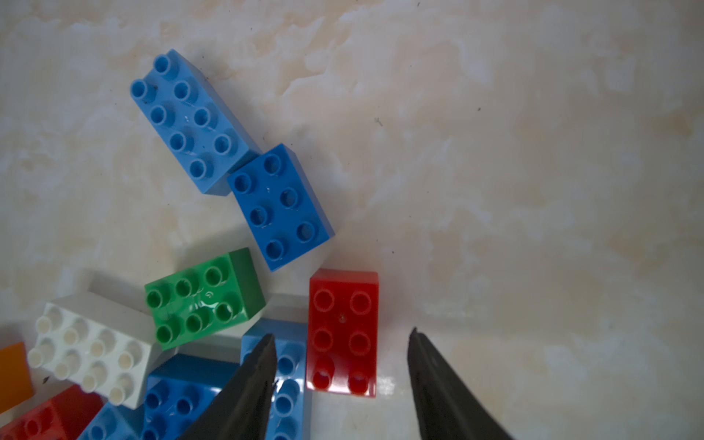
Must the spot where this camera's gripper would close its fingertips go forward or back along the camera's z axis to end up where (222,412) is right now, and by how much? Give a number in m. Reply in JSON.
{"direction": "back", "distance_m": 0.035}

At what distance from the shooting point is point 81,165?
0.493 feet

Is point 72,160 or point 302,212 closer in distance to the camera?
point 302,212

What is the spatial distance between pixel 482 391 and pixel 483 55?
0.516ft

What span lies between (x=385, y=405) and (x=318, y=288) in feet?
0.24

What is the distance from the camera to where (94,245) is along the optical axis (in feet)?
0.49

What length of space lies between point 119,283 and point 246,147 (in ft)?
0.38

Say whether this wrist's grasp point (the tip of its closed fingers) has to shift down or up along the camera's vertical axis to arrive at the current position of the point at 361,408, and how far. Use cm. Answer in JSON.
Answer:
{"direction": "down", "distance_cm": 4.4}

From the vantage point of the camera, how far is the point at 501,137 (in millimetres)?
124

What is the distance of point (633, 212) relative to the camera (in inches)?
4.60

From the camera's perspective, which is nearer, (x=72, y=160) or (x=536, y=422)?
(x=536, y=422)

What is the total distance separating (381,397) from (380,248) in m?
0.07

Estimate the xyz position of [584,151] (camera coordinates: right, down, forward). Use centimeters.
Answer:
(11.7, -2.8, 12.0)

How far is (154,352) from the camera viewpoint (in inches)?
5.13

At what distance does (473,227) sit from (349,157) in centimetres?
7.2

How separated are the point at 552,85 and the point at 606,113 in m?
0.03

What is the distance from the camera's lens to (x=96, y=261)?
0.15m

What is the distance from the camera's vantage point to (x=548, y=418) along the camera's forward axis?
11.6cm

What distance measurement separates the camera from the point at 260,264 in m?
0.14

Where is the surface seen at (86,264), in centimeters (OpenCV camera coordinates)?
(-15.6, 2.9, 14.9)

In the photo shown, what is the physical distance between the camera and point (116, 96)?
14.9 centimetres

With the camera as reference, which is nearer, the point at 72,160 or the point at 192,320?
the point at 192,320

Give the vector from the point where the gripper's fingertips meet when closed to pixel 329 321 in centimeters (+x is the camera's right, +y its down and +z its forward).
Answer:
(-0.7, -0.8, 1.0)

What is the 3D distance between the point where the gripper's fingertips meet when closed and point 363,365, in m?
0.01

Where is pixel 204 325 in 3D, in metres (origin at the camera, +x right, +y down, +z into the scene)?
(-0.068, 0.051, 0.120)
